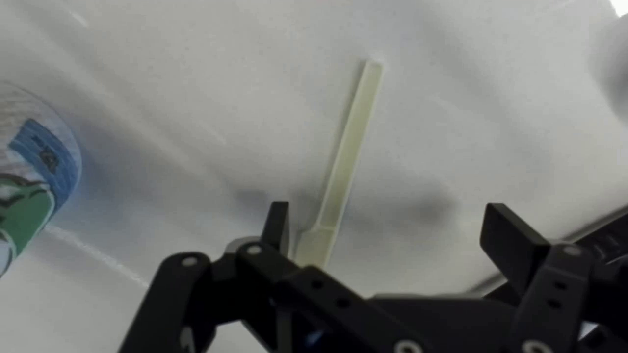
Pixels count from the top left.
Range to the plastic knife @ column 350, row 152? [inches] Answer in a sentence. Measured from the camera, the plastic knife @ column 350, row 152 is 6.6 inches away.
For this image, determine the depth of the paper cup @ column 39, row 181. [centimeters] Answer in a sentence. The paper cup @ column 39, row 181 lies at roughly 13.1 centimeters from the camera.
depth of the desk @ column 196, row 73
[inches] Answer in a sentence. The camera is separated from the desk @ column 196, row 73 by 5.9 inches.
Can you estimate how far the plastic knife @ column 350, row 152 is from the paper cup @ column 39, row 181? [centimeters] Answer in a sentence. Between the paper cup @ column 39, row 181 and the plastic knife @ column 350, row 152, the distance is 12.2 centimeters.
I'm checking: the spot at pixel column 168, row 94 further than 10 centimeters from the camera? yes
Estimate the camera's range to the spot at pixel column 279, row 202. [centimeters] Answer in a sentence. Looking through the camera, the spot at pixel column 279, row 202 is about 15.2 centimeters away.
